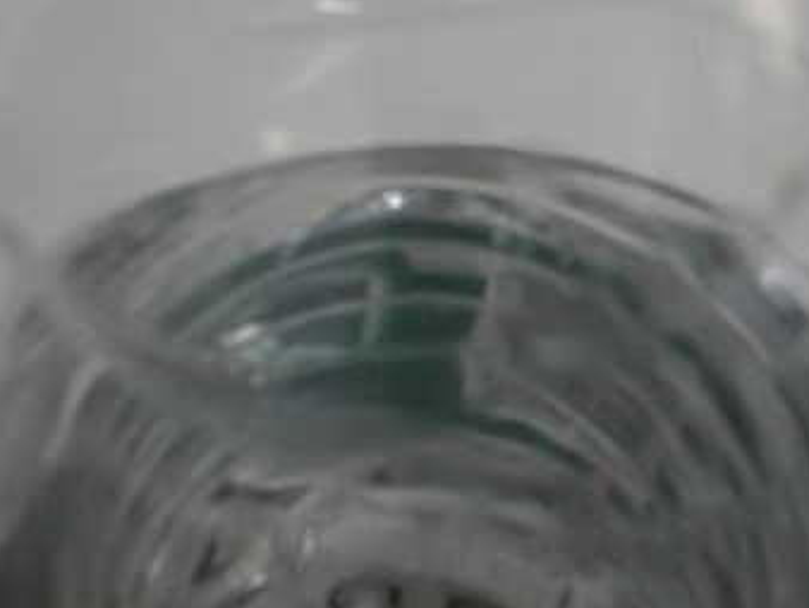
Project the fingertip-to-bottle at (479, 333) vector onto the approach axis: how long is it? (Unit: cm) 5.8 centimeters.
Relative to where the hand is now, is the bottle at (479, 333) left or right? Right.
